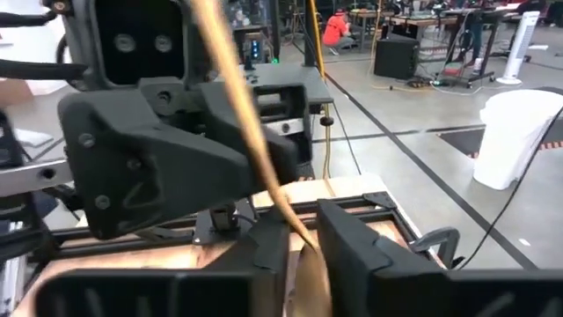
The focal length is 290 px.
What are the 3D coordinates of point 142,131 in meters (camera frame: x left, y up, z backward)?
(0.052, 0.011, -0.108)

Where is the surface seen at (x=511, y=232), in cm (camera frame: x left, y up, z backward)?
(-139.8, -43.8, -169.2)

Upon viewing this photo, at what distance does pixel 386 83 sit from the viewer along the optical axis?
4.524m

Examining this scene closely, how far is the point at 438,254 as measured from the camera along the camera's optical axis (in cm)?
54.9

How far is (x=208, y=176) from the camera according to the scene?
3.82 inches

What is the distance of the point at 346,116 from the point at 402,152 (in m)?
0.974

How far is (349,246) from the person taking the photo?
0.071 m

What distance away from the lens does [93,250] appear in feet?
1.924

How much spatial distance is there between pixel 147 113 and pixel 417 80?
4.925 meters

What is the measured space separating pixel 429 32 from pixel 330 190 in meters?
5.103

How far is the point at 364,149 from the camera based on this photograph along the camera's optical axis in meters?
2.696

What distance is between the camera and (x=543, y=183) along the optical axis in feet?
6.838

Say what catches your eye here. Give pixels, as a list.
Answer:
- gold spoon [244,122]

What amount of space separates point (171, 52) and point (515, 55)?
18.416 feet

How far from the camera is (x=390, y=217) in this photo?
24.44 inches

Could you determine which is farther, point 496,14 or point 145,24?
point 496,14

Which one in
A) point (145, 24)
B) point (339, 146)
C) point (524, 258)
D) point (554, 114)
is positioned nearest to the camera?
point (145, 24)

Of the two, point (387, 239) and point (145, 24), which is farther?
point (145, 24)
